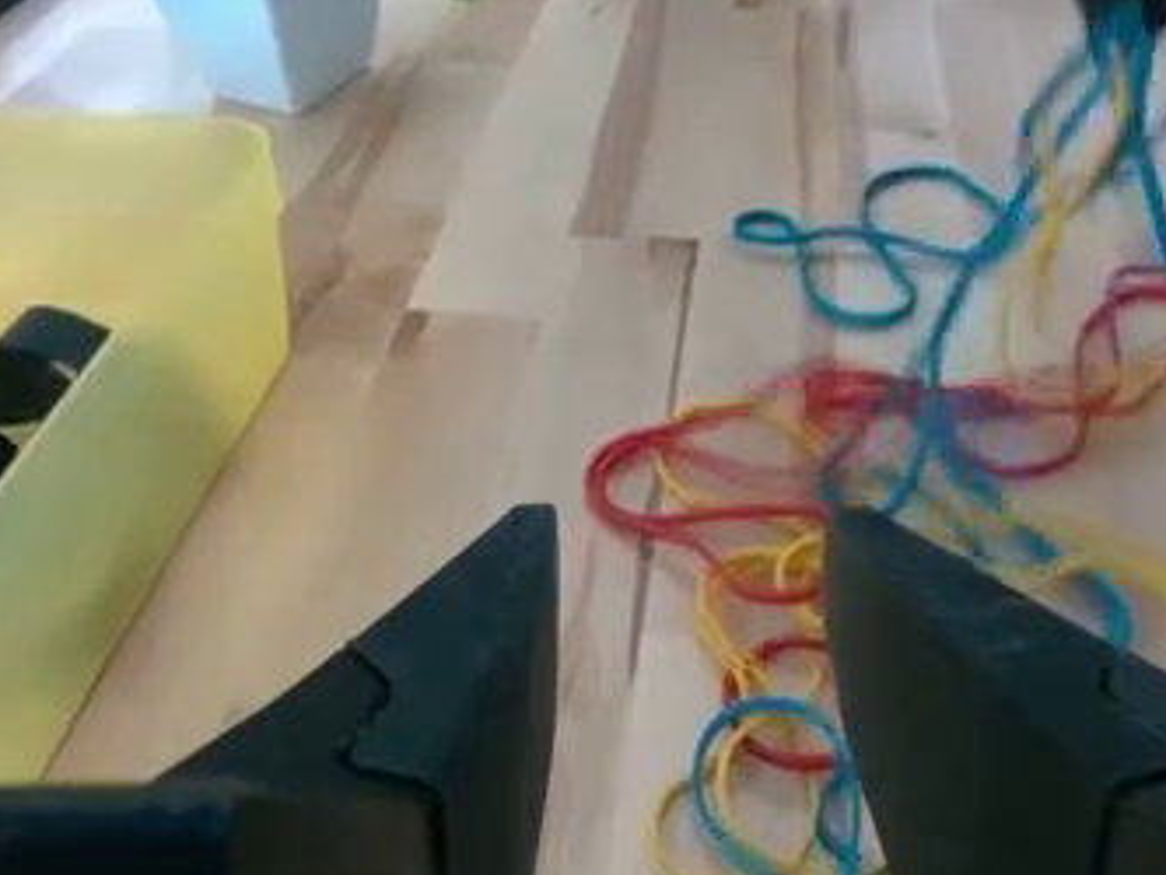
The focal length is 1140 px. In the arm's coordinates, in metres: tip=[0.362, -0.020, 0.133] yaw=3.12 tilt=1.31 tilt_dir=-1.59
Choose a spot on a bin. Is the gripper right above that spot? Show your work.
Bin: at (124, 418)
Going straight down, the gripper lands: below the image
Offset right in the image ≈ -0.115 m
Offset up in the image ≈ 0.118 m
Image right, in the arm's axes = (cos(yaw), sin(yaw)) = (cos(3.12), sin(3.12)) = (-1.000, 0.022)
Image up, in the arm's axes = (-sin(yaw), cos(yaw)) = (-0.022, -1.000)
Move = offset right * image right + offset up * image up = -0.115 * (-1.000, 0.022) + 0.118 * (-0.022, -1.000) = (0.112, -0.121) m
Goal = tip + move = (0.362, -0.020) + (0.112, -0.121) = (0.474, -0.141) m
Distance to move = sqrt(0.112^2 + (-0.121)^2) = 0.165 m
Lined up (within 0.02 m)? 0.165 >= 0.02, so no
